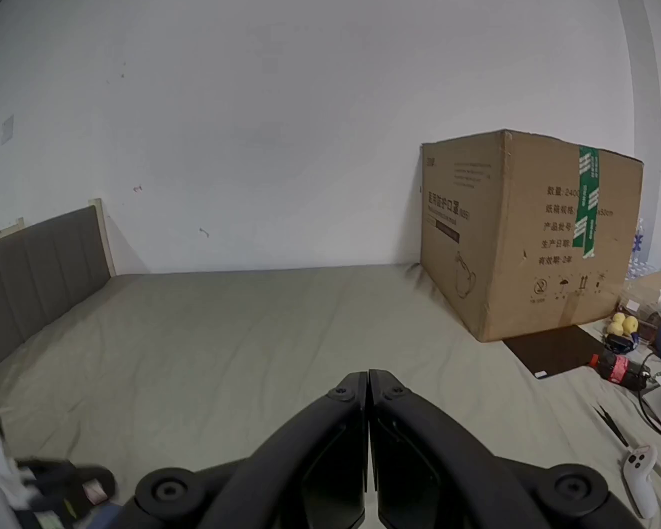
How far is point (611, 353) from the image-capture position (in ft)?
1.317

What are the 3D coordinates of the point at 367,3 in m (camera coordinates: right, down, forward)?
(0.103, -1.042, 0.813)

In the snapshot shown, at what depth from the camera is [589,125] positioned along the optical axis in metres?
0.918

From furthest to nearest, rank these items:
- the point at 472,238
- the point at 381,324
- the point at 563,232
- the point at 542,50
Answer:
the point at 542,50
the point at 381,324
the point at 472,238
the point at 563,232

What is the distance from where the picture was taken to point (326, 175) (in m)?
1.069

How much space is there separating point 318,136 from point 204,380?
0.896 metres

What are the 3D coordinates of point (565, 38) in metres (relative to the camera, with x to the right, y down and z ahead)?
(1.121, -1.139, 0.758)

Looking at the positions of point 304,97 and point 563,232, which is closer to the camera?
point 563,232

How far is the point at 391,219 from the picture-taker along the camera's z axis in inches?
44.38

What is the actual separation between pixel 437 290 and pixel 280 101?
906mm

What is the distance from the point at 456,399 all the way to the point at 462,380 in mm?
60

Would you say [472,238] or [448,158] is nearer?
[472,238]

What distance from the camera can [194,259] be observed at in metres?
1.193

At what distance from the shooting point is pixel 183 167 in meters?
1.058

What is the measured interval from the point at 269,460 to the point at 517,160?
61.9 cm

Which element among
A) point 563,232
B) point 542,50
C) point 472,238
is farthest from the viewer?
point 542,50

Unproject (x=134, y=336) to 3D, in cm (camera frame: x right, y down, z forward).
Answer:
(-57.5, 21.0, 69.5)

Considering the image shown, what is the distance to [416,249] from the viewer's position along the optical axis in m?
1.169

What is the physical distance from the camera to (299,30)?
86.7 centimetres

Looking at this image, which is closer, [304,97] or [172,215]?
[304,97]

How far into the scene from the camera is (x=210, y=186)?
1.087m

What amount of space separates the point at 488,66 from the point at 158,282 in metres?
1.663

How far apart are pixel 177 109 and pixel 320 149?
643 mm
